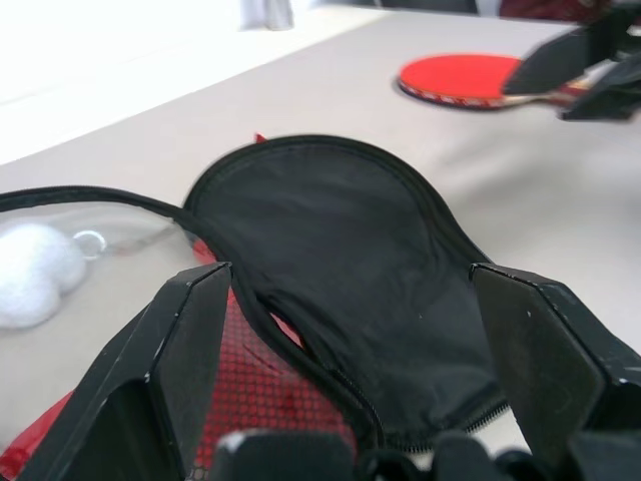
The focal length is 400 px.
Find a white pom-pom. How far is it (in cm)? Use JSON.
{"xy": [43, 266], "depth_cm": 22.6}
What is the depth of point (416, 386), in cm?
18.3
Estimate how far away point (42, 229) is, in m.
0.23
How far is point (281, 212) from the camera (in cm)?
29.0
